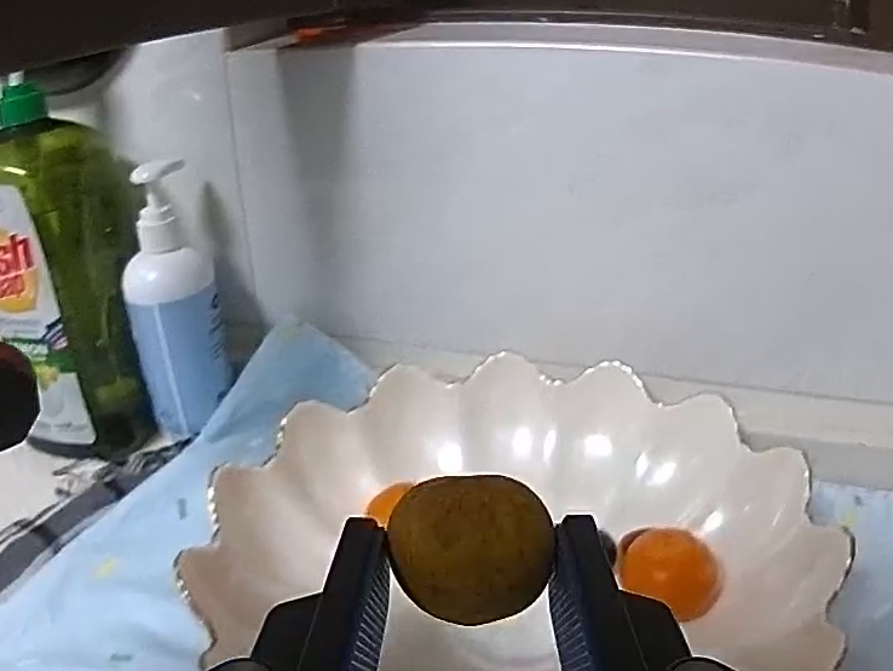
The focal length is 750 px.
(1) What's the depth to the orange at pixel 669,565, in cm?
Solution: Approx. 31.5cm
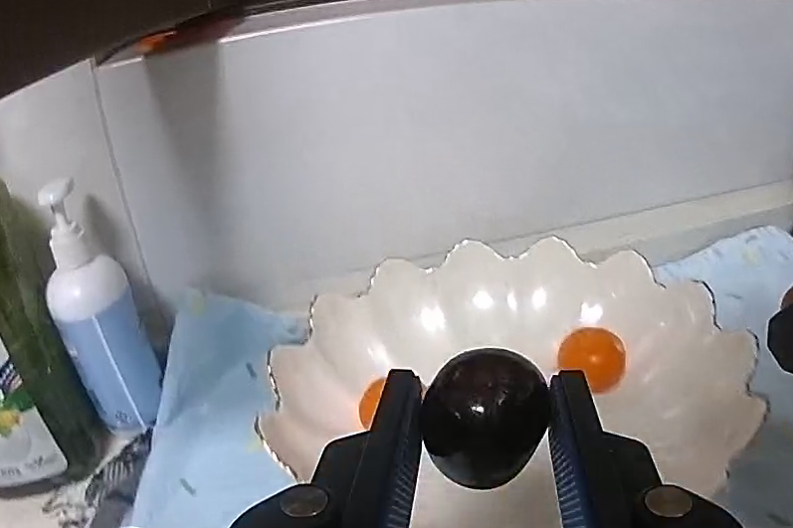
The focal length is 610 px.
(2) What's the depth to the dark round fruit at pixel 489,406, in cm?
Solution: Approx. 11.1cm
